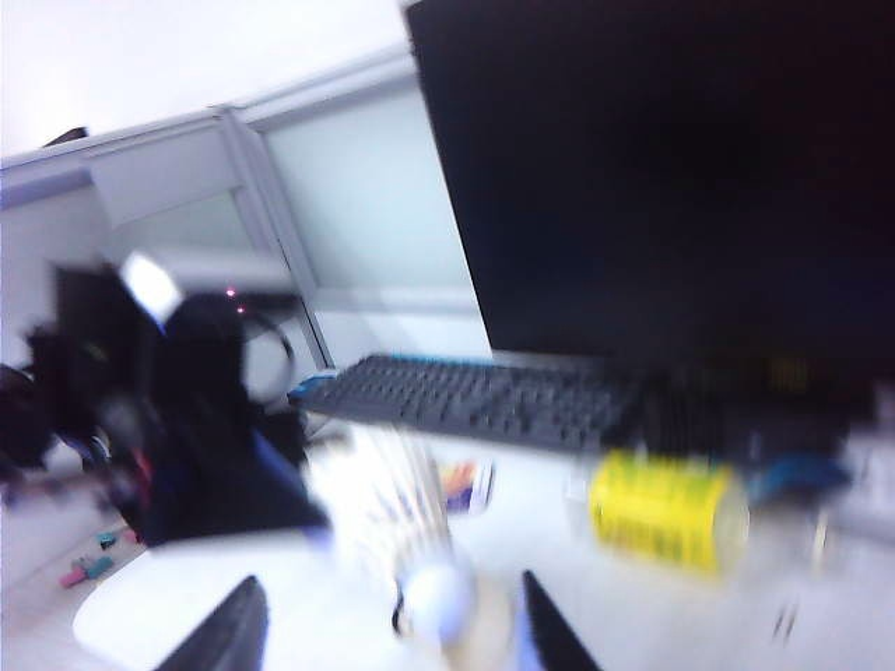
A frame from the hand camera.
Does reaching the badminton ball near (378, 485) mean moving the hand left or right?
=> left
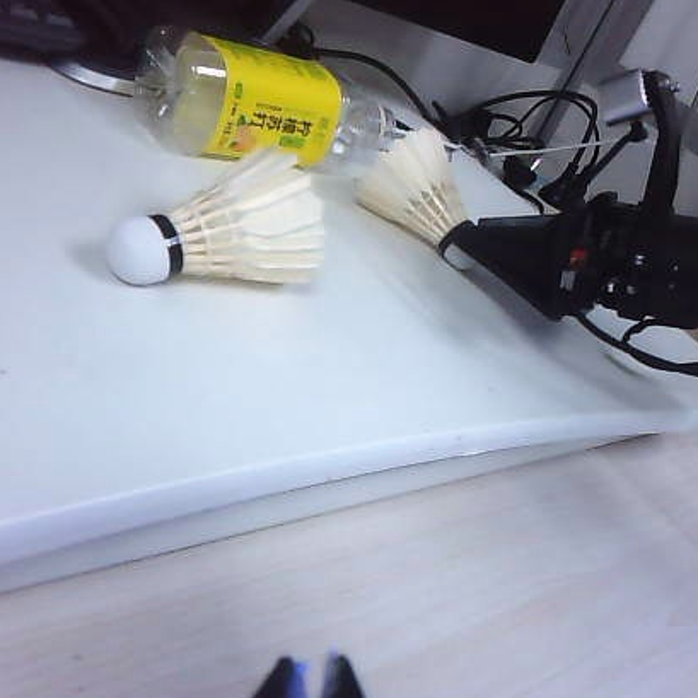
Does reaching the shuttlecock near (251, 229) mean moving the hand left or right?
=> left
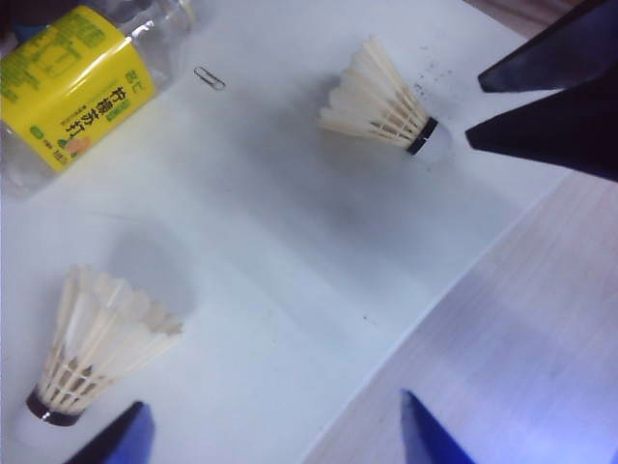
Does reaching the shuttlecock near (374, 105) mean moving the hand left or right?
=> right
